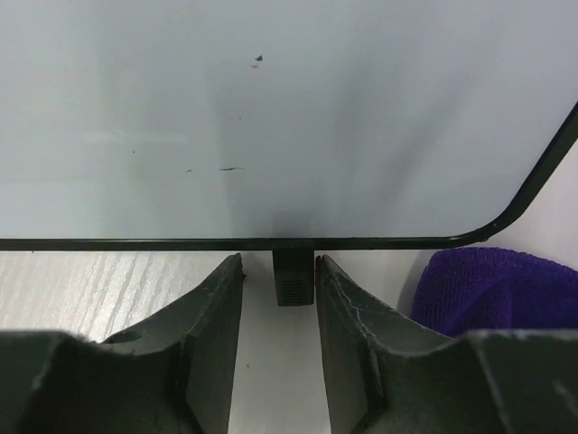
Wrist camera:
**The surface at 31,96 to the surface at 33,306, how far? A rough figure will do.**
10 cm.

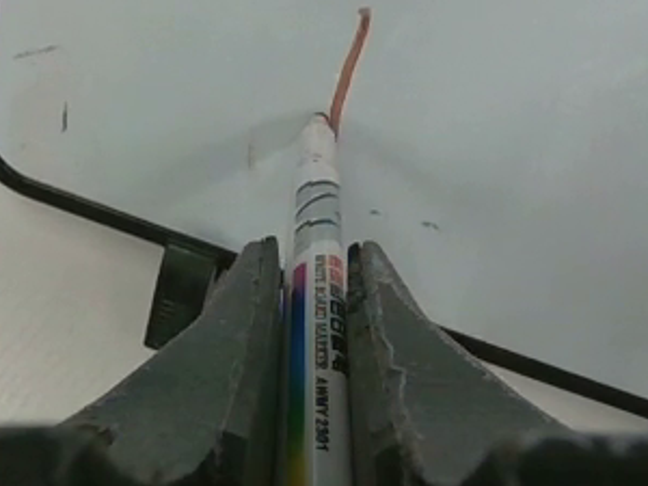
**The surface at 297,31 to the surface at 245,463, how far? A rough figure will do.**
15 cm.

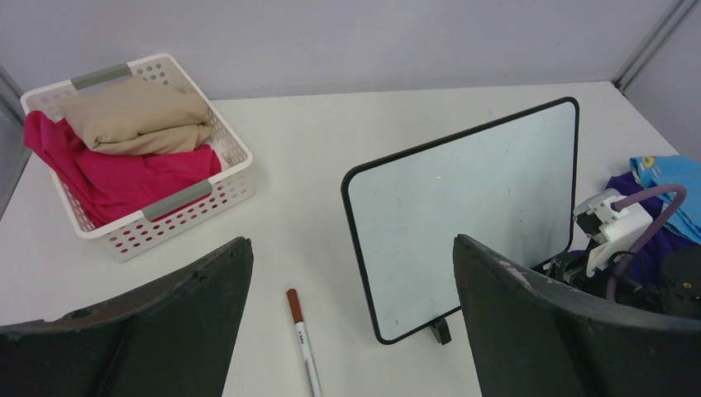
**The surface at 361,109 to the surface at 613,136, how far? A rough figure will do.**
48 cm.

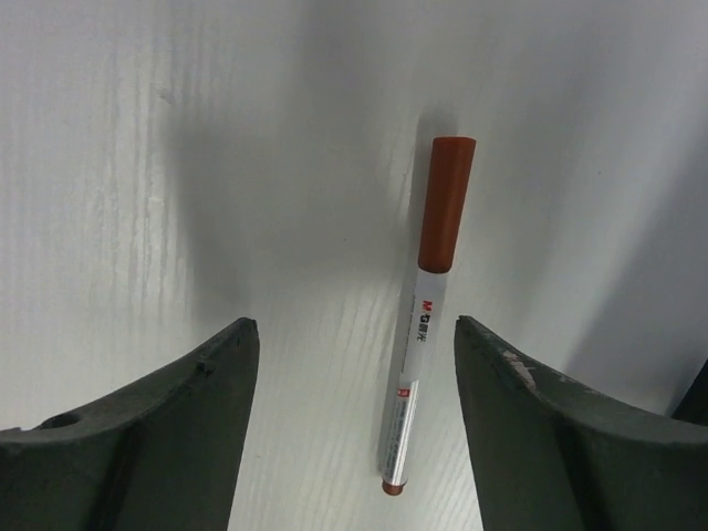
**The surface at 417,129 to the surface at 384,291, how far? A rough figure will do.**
5 cm.

